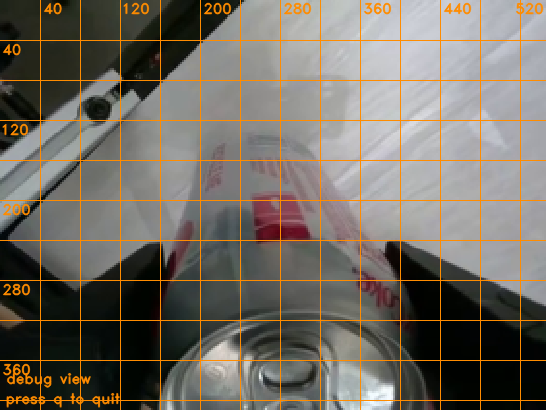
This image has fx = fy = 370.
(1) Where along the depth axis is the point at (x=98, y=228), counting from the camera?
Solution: 18.6cm
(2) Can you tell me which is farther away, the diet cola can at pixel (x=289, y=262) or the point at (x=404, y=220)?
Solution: The point at (x=404, y=220)
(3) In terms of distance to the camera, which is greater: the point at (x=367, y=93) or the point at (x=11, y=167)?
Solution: The point at (x=367, y=93)
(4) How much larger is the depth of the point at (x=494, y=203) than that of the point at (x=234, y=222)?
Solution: 11.2cm
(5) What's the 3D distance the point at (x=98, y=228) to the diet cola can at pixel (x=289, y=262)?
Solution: 14.5cm
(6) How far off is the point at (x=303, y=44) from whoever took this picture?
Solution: 16.3cm
